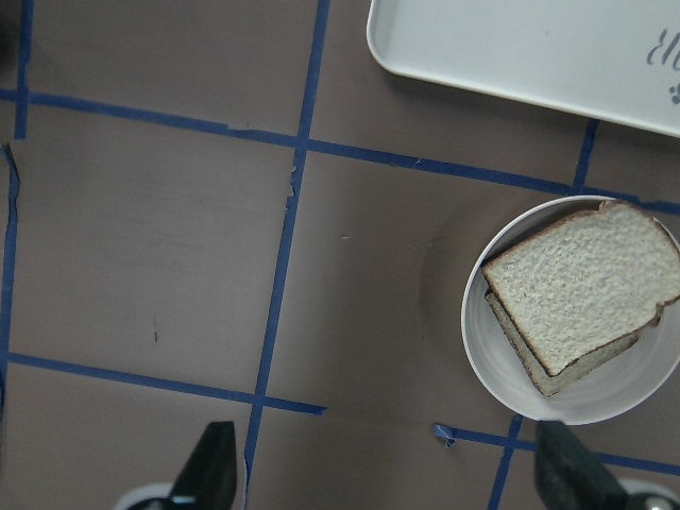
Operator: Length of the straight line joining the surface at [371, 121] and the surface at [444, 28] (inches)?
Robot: I get 3.8 in.
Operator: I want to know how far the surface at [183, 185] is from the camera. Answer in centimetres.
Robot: About 43.2 cm from the camera.
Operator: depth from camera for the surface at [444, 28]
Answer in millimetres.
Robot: I'd say 406 mm.
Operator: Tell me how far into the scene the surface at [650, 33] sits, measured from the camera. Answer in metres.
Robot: It's 0.405 m away.
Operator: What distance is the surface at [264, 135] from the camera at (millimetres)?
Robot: 424 mm, roughly.
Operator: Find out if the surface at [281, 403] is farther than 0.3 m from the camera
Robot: yep
